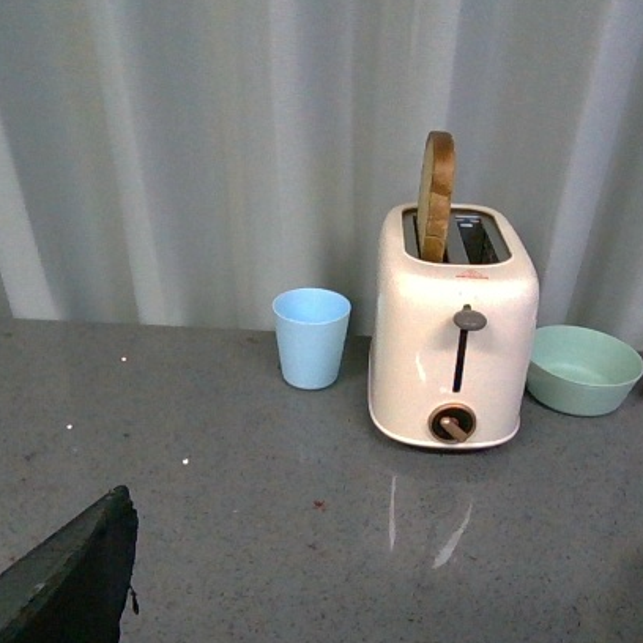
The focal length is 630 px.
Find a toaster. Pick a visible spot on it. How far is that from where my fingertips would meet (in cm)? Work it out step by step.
Where the fingertips would meet: at (391, 510), depth: about 10.2 cm
Toaster: at (451, 349), depth: about 49.5 cm
Forward = object depth - fingertip depth = 49.5 - 10.2 = 39.3 cm
Right of the fingertips: about 8.1 cm
Down from the fingertips: about -4.4 cm
Distance = sqrt(forward^2 + right^2 + down^2) = sqrt(39.3^2 + 8.1^2 + (-4.4)^2) = 40.4 cm
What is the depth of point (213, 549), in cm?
45.8
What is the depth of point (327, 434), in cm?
58.2
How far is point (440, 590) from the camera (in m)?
0.43
